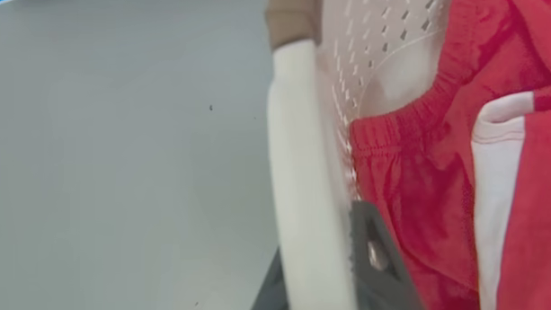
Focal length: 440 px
From this vantage point, how far off is the surface at column 106, row 13? Report lengths in centimetres. Answer: 24.0 centimetres
What's nearer the camera in this picture, the surface at column 406, row 185 or the surface at column 186, row 46? Answer: The surface at column 406, row 185
What's the range from the camera to the surface at column 23, row 156? Report lengths in centimetres. Answer: 25.3 centimetres
the depth at the surface at column 204, row 13? Report lengths in centimetres. Answer: 23.2 centimetres
